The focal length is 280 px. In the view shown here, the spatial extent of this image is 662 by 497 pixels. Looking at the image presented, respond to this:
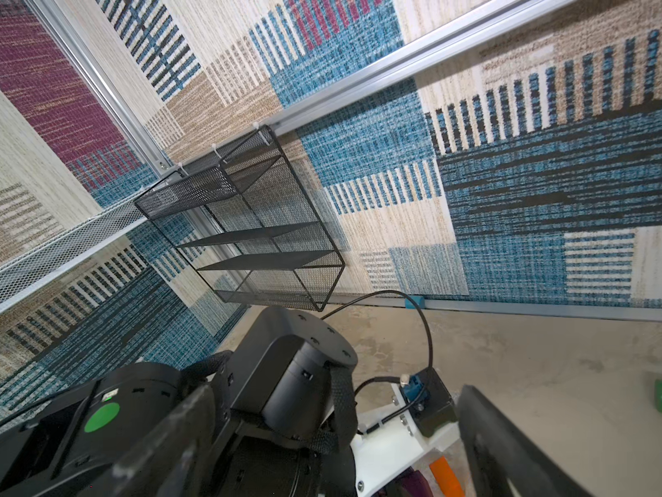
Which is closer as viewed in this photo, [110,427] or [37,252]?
[110,427]

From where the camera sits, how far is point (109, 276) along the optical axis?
63.2 cm

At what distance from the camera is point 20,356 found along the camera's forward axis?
52.6 cm

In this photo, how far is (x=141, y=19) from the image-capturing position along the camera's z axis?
19.35 inches

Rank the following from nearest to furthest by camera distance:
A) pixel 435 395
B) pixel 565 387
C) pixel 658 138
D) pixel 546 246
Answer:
1. pixel 435 395
2. pixel 658 138
3. pixel 565 387
4. pixel 546 246

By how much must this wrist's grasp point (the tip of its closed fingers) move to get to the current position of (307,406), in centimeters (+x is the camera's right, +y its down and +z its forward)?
(-1.7, 4.0, 7.8)

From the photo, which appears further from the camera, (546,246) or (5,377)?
(5,377)

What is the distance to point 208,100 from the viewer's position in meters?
0.528

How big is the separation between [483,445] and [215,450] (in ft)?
0.454

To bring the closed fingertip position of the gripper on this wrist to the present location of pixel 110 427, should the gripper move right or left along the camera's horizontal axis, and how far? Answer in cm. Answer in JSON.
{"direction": "left", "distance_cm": 11.3}

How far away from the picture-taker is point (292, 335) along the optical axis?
16.9 cm

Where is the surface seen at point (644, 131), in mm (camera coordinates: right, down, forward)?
(329, -114, 284)

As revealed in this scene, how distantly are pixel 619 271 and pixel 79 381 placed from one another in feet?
3.150

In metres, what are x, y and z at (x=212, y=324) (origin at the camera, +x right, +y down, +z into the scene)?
(-0.338, 0.204, 0.812)

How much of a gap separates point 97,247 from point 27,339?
0.658 feet

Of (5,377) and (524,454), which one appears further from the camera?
(5,377)

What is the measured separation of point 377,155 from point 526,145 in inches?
7.84

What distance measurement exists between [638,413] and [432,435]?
266mm

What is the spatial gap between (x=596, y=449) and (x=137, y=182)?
90.8cm

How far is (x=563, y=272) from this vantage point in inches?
16.04

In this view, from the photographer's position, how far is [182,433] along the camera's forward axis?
0.078 meters

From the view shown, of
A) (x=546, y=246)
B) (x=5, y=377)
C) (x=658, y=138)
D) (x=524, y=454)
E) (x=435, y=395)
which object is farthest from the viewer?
(x=5, y=377)

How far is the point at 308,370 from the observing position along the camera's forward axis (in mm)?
172

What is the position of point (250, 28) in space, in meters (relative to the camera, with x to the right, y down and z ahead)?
(-0.117, -0.302, 0.410)

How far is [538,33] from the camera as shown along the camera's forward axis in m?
0.279

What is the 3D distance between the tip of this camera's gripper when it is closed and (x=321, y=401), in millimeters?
89

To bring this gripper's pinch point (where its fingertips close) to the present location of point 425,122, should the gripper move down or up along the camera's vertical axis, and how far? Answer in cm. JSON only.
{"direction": "up", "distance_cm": 21.2}
